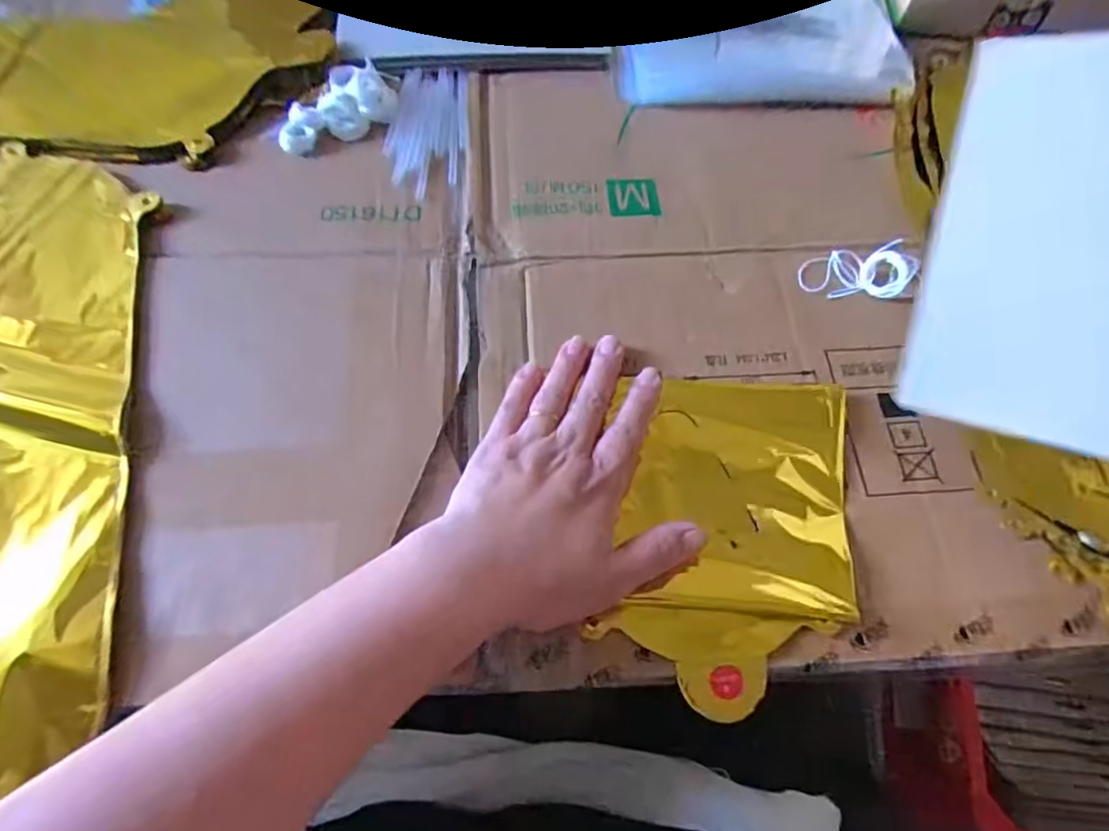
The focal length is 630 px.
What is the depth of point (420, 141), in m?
0.440
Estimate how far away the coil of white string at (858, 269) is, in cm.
38.2
